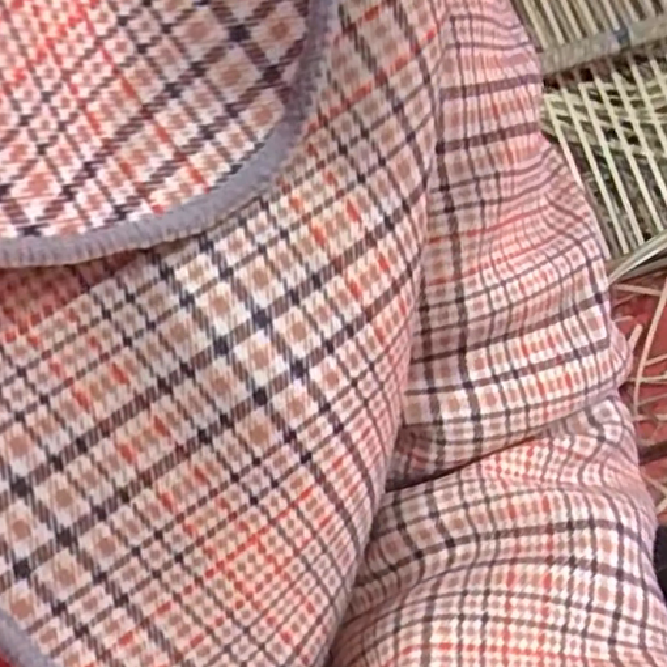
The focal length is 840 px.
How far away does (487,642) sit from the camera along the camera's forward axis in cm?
16.8

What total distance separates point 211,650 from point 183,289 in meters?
0.069

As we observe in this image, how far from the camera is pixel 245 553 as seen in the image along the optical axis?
0.161 m

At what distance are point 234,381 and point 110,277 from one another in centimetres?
2.7

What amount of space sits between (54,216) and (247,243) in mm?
33

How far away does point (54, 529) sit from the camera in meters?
0.153

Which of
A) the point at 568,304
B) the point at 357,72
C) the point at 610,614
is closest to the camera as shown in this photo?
the point at 357,72

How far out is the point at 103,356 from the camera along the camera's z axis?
6.04 inches

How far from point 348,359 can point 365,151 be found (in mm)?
38

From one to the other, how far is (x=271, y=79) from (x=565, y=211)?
101mm

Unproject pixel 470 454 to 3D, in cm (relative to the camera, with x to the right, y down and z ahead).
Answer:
(3.2, 2.9, 19.7)

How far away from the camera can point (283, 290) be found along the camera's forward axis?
0.508 feet

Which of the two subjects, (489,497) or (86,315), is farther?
(489,497)

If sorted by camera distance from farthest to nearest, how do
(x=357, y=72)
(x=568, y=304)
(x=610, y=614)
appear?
1. (x=568, y=304)
2. (x=610, y=614)
3. (x=357, y=72)

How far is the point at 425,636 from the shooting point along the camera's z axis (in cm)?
17.2

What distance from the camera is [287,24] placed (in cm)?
14.7

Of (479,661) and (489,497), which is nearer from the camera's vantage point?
(479,661)

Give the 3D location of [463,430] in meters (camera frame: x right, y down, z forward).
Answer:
(0.030, 0.023, 0.195)

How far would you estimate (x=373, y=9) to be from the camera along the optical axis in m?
0.148

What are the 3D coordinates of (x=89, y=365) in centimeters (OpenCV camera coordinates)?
(-4.2, 0.6, 15.3)

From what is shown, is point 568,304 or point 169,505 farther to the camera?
point 568,304

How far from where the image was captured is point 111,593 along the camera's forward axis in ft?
0.510

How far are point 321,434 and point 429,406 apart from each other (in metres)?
0.042
